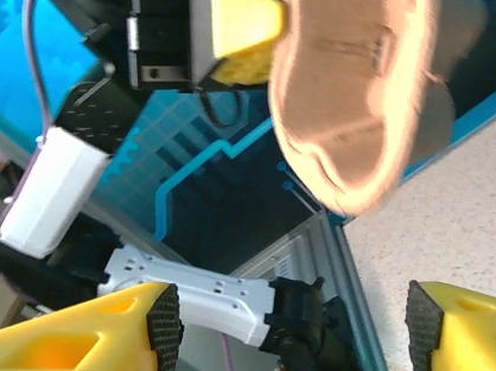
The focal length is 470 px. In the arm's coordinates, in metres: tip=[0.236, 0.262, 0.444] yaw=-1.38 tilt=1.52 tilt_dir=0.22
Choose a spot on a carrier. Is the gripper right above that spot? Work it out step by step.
Carrier: at (361, 69)
Going straight down, the gripper lands: below the image
Offset right in the image ≈ 0.024 m
Offset up in the image ≈ 0.127 m
Image right, in the arm's axes = (cos(yaw), sin(yaw)) = (cos(-1.38), sin(-1.38)) = (0.190, -0.982)
Image up, in the arm's axes = (-sin(yaw), cos(yaw)) = (0.982, 0.190)
Move = offset right × image right + offset up × image up = 0.024 × (0.190, -0.982) + 0.127 × (0.982, 0.190) = (0.129, 0.001) m
Goal = tip + move = (0.236, 0.262) + (0.129, 0.001) = (0.365, 0.263) m
Distance to move = √(0.129² + 0.001²) = 0.129 m
Lined up (within 0.02 m)? 0.129 ≥ 0.02, so no
